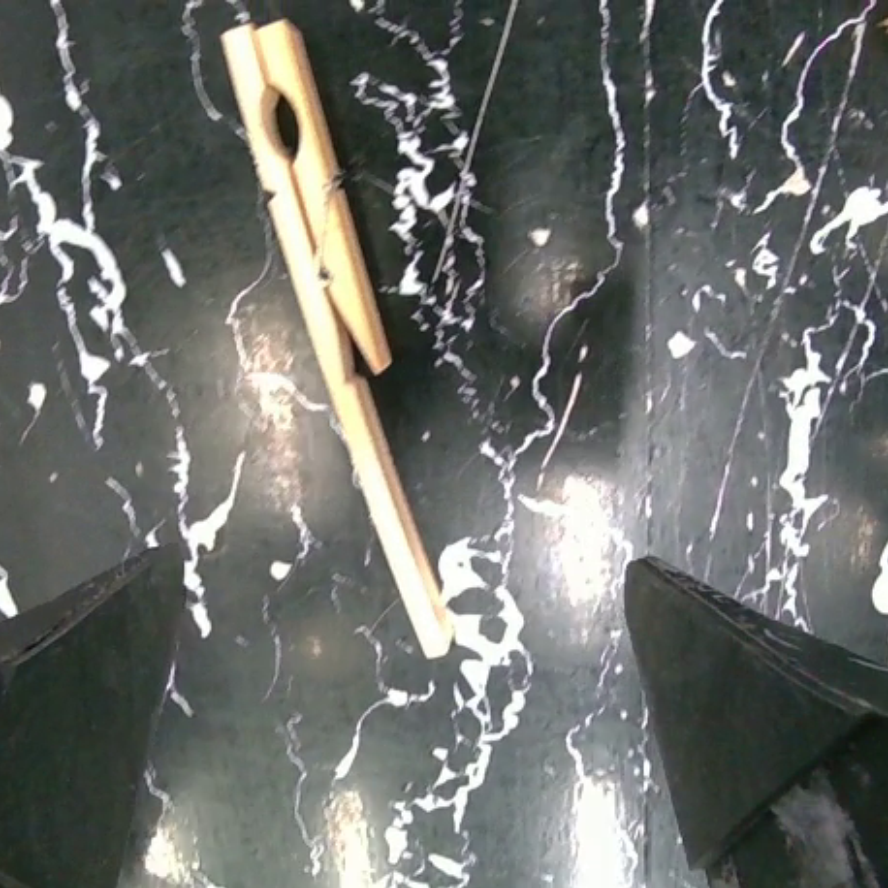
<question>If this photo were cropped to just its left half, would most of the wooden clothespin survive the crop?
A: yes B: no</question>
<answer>A: yes</answer>
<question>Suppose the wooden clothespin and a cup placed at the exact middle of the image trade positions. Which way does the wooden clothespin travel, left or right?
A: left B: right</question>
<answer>B: right</answer>
